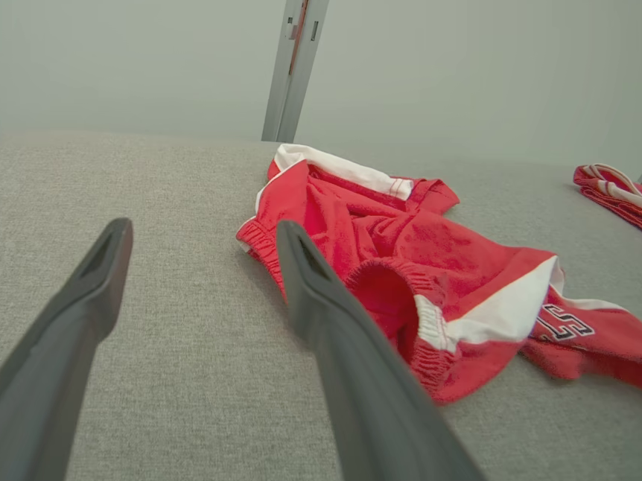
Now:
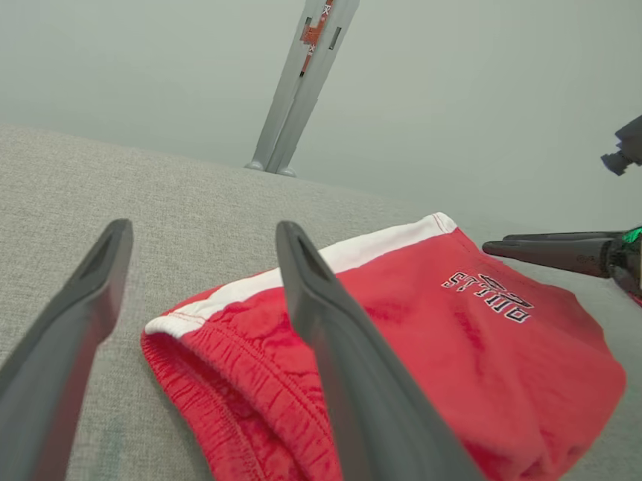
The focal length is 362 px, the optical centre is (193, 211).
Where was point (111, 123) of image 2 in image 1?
[138, 128]
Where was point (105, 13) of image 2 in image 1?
[124, 38]
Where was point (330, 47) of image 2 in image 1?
[311, 38]
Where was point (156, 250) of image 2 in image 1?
[198, 183]
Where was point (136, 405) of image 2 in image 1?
[202, 252]
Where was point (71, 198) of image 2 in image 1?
[133, 162]
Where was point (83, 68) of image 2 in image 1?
[111, 85]
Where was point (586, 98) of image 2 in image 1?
[546, 47]
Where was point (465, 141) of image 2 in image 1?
[444, 100]
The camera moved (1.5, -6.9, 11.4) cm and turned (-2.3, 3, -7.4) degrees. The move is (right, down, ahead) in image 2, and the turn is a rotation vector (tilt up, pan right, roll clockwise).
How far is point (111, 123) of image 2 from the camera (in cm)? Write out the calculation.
Match in image 1: (138, 128)
Lens distortion: small
With the camera's turn undone = (138, 128) rotated by (2.3, -3, 7.4) degrees = (130, 104)
Disparity in x = 130 − 111 = 19 px
Pixels from centre = 130 − 193 = -63 px
Depth = (focal length × move right − pixels from centre × move ahead) / disparity = (362 × 1.5 − (-63) × 11.4) / 19 = (543 − (-718.2)) / 19 = 1261.2 / 19 = 66.4 cm
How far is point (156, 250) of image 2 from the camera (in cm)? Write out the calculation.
Match in image 1: (198, 183)
Lens distortion: small
With the camera's turn undone = (198, 183) rotated by (2.3, -3, 7.4) degrees = (184, 168)
Disparity in y = 168 − 250 = -82 px
Pixels from centre = 168 − 211 = -43 px
Depth = (focal length × move down − pixels from centre × move ahead) / disparity = (362 × (-6.9) − (-43) × 11.4) / (-82) = (-2497.8 − (-490.2)) / (-82) = -2007.6 / (-82) = 24.5 cm
